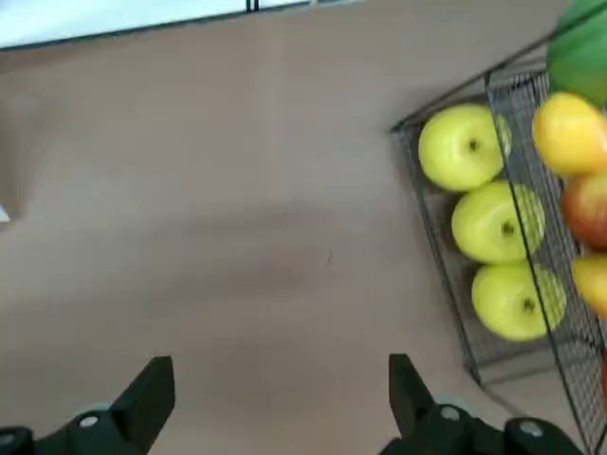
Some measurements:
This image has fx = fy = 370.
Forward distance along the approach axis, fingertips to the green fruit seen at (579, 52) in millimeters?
152
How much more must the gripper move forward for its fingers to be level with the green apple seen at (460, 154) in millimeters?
304
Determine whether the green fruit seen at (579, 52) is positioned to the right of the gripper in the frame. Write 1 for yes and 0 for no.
1
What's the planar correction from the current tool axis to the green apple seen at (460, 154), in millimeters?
196 to the right / 112 up
